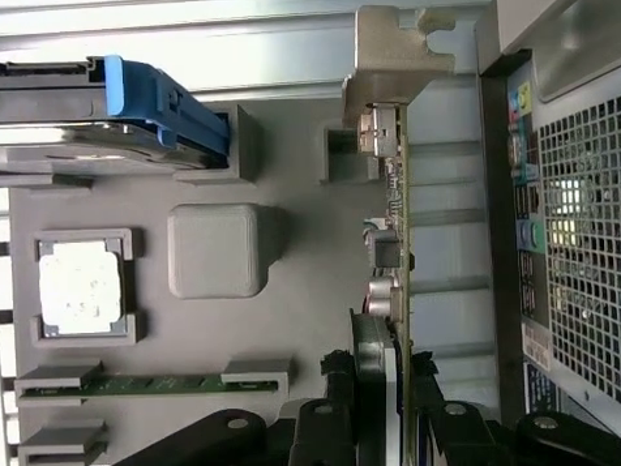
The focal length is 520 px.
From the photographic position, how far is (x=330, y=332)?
302 mm

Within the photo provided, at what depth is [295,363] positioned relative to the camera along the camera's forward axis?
30.3cm

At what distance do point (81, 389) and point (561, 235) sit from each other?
25.7cm

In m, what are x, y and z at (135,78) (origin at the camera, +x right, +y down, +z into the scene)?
(-0.048, -0.042, 0.142)

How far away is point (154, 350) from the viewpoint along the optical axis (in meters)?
0.306

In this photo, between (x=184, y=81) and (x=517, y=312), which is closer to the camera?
(x=517, y=312)

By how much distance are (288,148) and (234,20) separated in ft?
0.270

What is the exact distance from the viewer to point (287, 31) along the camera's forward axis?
0.298 m

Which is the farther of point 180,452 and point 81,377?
point 81,377

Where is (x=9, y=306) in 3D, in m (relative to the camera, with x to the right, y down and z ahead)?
(-0.177, 0.043, 0.317)

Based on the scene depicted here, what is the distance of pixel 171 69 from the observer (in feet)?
0.999

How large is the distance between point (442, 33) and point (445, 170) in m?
0.080

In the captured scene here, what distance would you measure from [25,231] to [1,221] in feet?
0.069

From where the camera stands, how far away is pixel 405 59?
120mm

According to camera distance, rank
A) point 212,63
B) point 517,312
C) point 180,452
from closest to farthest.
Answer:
point 180,452 → point 517,312 → point 212,63

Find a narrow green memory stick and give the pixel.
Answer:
(150, 385)

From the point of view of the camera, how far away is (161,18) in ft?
0.995

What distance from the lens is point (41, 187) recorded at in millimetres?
289
